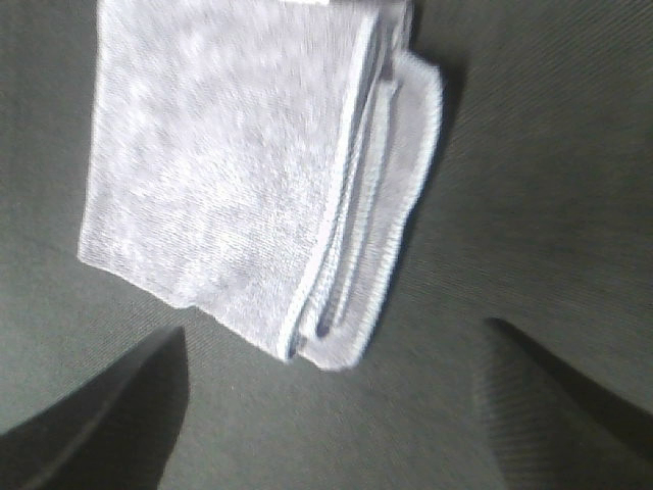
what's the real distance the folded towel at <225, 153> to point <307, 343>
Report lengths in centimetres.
9.2
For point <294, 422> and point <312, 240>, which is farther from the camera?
point <294, 422>
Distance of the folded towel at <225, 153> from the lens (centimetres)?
22.4
